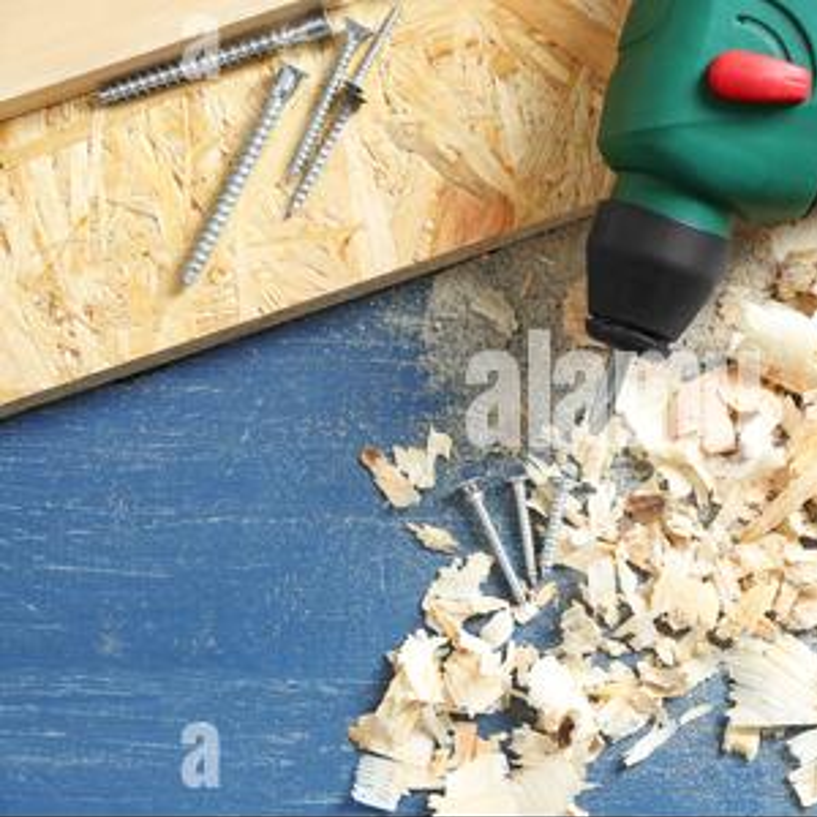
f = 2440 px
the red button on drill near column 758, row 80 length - 2.8 cm.
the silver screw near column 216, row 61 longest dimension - 7.1 cm.
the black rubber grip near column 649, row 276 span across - 3.9 cm.
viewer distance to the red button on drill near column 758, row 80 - 66.0 cm.
